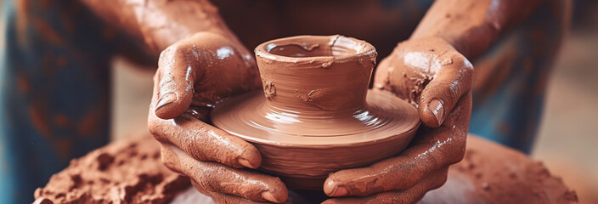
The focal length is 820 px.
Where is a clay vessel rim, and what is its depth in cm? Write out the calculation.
Position in the image: (314, 59)
Endpoints: (254, 50), (375, 50)
Apparent size = 375 - 254 = 121 px
Physical size ≈ 8.6 cm
Distance = focal length * physical size / apparent size = 820 * 8.6 / 121 = 58.3 cm
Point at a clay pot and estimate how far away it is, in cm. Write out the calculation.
Position in the image: (317, 110)
Endpoints: (218, 104), (417, 116)
Apparent size = sqrt((417 - 218)^2 + (116 - 104)^2) = 199 px
Physical size ≈ 14.0 cm
Distance = focal length * physical size / apparent size = 820 * 14.0 / 199 = 57.7 cm
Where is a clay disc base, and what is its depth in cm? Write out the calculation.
Position in the image: (318, 136)
Endpoints: (213, 122), (414, 134)
Apparent size = sqrt((414 - 213)^2 + (134 - 122)^2) = 201 px
Physical size ≈ 13.9 cm
Distance = focal length * physical size / apparent size = 820 * 13.9 / 201 = 56.7 cm
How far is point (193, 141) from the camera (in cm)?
56.4
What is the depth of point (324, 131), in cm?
56.7
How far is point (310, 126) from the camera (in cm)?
57.5
